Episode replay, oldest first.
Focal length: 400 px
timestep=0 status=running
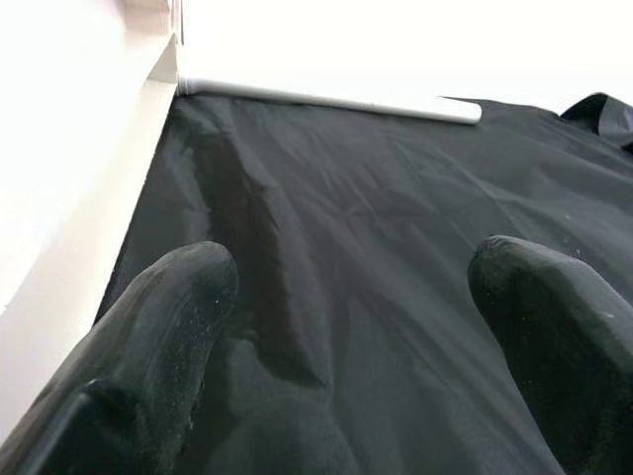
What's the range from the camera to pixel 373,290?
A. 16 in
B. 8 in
B. 8 in
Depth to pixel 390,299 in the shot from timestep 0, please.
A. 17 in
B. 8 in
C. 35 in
B. 8 in
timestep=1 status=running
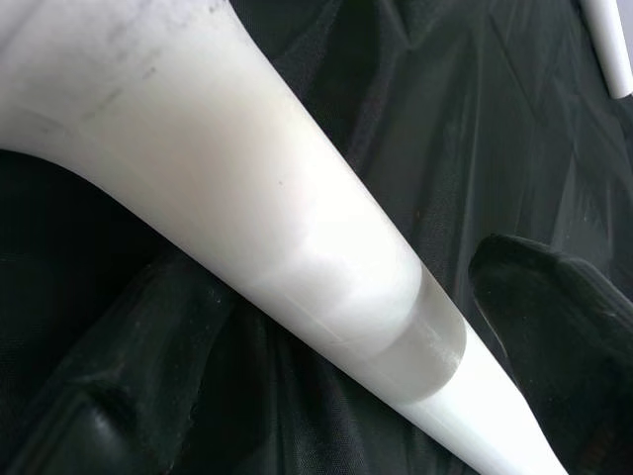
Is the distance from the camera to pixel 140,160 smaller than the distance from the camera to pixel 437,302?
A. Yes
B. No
A. Yes
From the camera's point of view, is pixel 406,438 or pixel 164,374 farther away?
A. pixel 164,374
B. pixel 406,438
B. pixel 406,438
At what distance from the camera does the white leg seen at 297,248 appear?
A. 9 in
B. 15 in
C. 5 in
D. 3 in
D. 3 in
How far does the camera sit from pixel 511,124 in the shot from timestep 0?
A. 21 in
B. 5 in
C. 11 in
A. 21 in
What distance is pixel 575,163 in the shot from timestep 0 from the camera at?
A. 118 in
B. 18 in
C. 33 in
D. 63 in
B. 18 in
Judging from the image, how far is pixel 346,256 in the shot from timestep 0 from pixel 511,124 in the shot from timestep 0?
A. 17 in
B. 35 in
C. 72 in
A. 17 in
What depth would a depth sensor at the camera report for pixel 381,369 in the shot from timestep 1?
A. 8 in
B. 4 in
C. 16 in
B. 4 in
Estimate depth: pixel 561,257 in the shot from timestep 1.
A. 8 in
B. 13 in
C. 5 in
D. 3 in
D. 3 in
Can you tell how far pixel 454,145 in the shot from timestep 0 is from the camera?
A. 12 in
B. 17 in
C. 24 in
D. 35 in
B. 17 in
